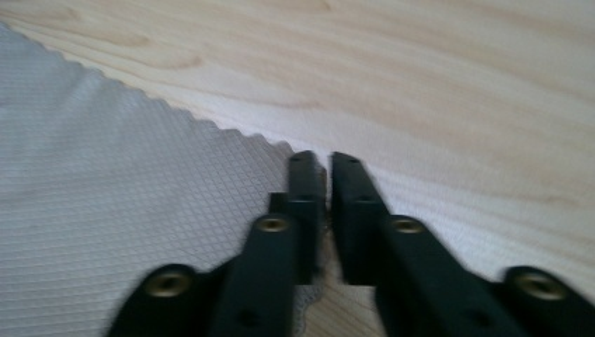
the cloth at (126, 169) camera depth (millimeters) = 119
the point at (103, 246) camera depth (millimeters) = 102
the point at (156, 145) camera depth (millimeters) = 125
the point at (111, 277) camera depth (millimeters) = 98
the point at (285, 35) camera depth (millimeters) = 161
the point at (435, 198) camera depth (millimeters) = 125
